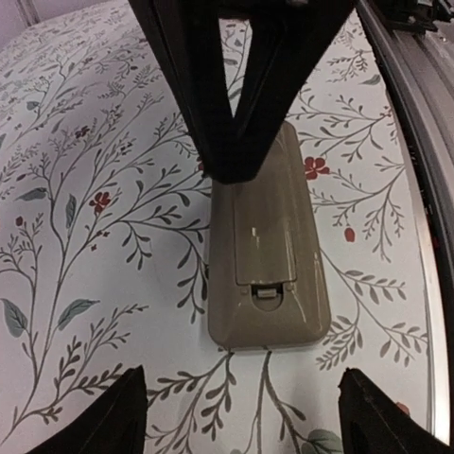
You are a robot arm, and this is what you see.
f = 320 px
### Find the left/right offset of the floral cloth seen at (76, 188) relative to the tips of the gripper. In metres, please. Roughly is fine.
0.11 m to the left, approximately.

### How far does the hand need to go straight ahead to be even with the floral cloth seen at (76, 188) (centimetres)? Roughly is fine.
Something like 13 cm.

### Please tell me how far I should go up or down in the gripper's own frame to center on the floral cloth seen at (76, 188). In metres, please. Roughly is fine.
The gripper should go 0.02 m up.

